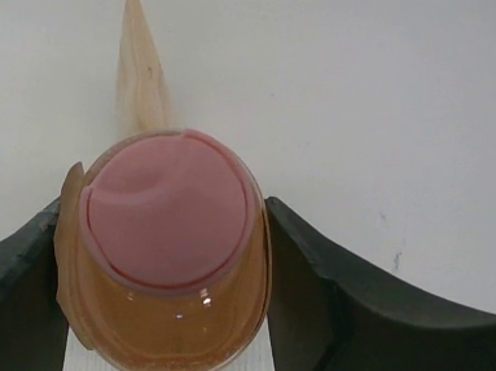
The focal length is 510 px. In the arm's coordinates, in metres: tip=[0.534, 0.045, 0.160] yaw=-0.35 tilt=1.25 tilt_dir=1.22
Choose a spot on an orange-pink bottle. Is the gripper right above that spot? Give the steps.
Orange-pink bottle: at (171, 275)
Going straight down, the gripper lands at: (170, 209)
Gap right in the picture ≈ 0.000 m
Gap up in the picture ≈ -0.024 m
Picture right, in the arm's axes = (cos(yaw), sin(yaw)) = (cos(-0.35), sin(-0.35)) = (0.939, -0.343)
Picture up, in the arm's axes = (-sin(yaw), cos(yaw)) = (0.343, 0.939)
Move = gap right * picture right + gap up * picture up = 0.000 * (0.939, -0.343) + (-0.024) * (0.343, 0.939) = (-0.008, -0.023) m
Target = tip + move = (0.534, 0.045) + (-0.008, -0.023) = (0.526, 0.022) m
Length of the move = sqrt((-0.008)^2 + (-0.023)^2) = 0.024 m
Lined up (within 0.02 m)? 0.024 >= 0.02, so no
